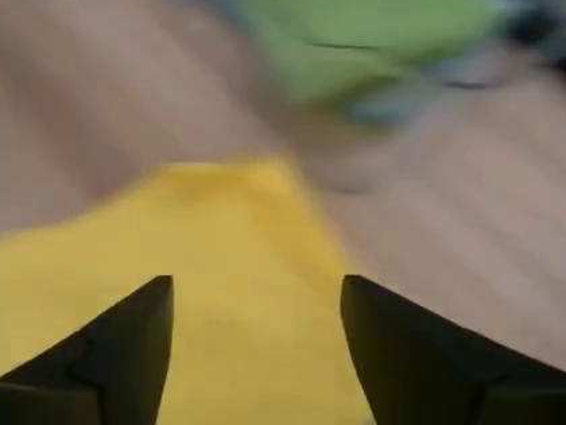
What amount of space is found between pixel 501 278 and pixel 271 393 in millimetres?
138

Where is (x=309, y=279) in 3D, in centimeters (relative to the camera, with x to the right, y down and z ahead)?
(1.2, 3.4, 22.5)

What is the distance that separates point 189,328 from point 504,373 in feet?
0.527

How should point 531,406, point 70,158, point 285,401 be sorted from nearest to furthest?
point 531,406 < point 285,401 < point 70,158

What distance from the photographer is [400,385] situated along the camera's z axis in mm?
83

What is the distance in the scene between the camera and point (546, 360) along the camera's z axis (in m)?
0.234

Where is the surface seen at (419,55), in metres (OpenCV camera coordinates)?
(0.069, -0.080, 0.236)

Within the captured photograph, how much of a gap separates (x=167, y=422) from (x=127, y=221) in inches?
3.85

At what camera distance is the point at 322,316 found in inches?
8.64

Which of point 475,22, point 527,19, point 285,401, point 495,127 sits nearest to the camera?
point 285,401

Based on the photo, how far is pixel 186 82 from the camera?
258mm

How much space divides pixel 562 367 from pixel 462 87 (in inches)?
6.71

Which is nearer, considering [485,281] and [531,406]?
[531,406]

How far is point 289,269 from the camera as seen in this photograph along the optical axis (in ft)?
0.740

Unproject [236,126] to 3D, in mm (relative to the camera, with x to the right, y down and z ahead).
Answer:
(-28, -50, 253)

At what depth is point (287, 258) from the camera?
22.8 centimetres

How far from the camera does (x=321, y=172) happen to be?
0.251m

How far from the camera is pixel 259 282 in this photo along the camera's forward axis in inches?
8.64

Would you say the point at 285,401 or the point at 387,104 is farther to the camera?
the point at 387,104

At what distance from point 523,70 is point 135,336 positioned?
32.3cm

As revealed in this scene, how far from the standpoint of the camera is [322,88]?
22.4 centimetres

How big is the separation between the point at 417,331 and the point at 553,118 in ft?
0.906

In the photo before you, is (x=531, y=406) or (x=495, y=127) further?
(x=495, y=127)
